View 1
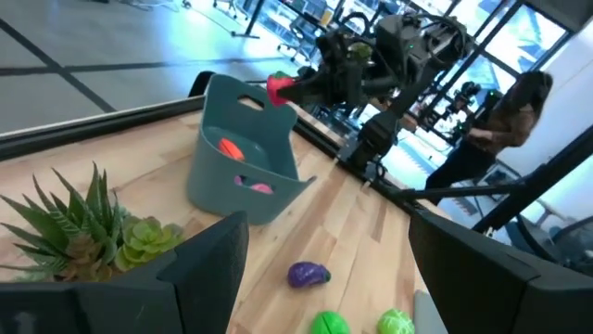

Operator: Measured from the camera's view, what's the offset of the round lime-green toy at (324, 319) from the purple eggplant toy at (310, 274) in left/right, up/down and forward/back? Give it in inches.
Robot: Right: 0.6 inches, down: 1.4 inches, back: 2.4 inches.
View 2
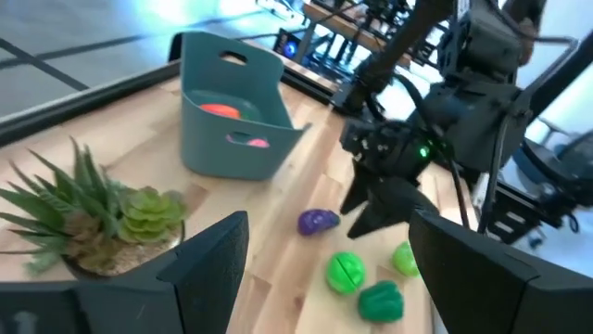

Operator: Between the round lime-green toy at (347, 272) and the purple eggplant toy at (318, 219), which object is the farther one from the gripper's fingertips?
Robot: The purple eggplant toy.
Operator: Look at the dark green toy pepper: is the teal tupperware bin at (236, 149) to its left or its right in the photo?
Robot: Left.
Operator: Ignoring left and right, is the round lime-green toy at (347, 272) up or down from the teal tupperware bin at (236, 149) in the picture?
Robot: Down.
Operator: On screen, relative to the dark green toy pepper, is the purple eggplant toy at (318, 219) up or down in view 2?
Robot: Up.
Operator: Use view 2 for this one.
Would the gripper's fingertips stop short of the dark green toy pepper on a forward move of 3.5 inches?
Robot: Yes.
